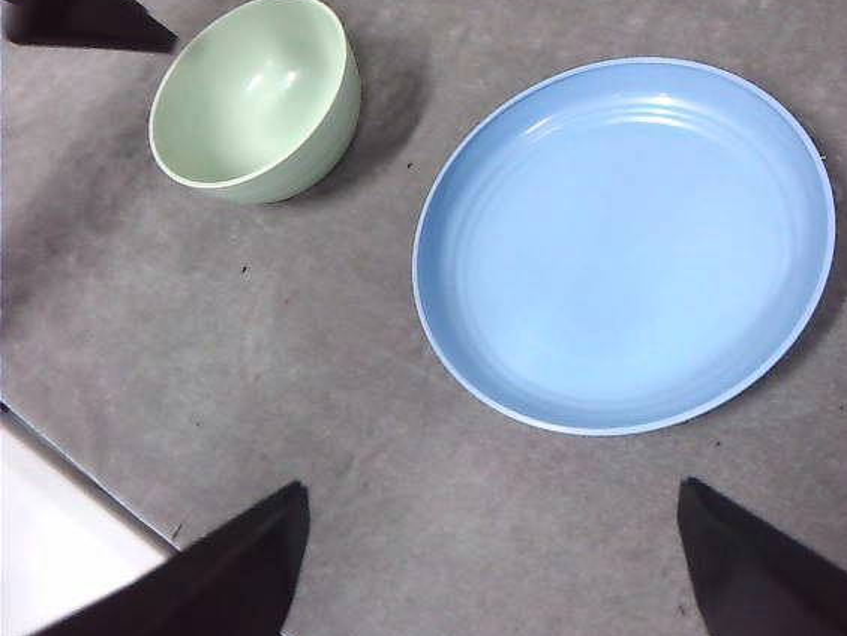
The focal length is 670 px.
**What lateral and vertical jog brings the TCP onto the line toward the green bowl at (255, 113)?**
left 16.0 cm, up 4.9 cm

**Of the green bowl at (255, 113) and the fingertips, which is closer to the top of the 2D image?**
the green bowl at (255, 113)

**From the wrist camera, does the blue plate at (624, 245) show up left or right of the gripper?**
right

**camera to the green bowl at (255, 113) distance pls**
46.0 cm

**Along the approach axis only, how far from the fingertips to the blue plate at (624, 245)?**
23.4 cm

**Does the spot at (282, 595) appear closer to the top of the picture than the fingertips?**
no

